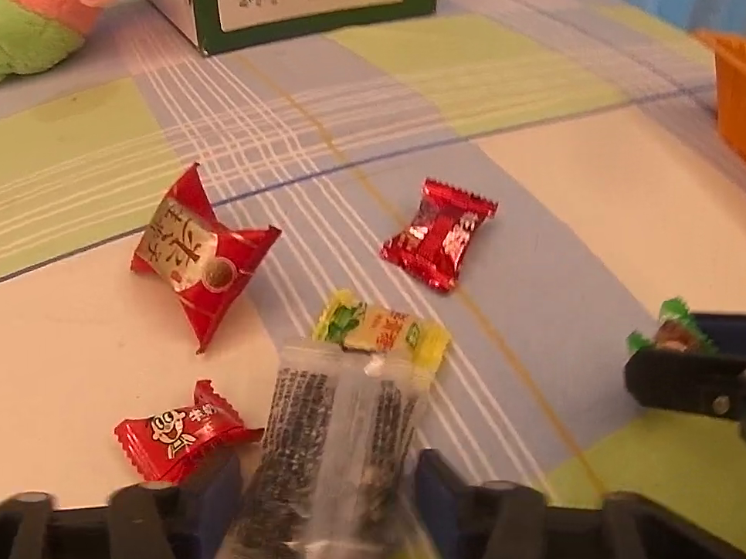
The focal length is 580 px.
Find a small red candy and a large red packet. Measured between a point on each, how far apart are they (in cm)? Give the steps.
Small red candy: pixel (180, 438), depth ~ 16.6 cm
Large red packet: pixel (203, 257), depth ~ 19.7 cm
Gap across the image ~ 5.7 cm
Depth gap = 19.7 - 16.6 = 3.1 cm
Distance = sqrt(gap across the image**2 + depth gap**2) = sqrt(5.7**2 + 3.1**2) = 6.5 cm
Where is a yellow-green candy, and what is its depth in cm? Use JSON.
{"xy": [384, 334], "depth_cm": 19.5}
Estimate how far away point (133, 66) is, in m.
0.372
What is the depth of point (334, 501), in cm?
14.4
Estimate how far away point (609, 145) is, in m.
0.301
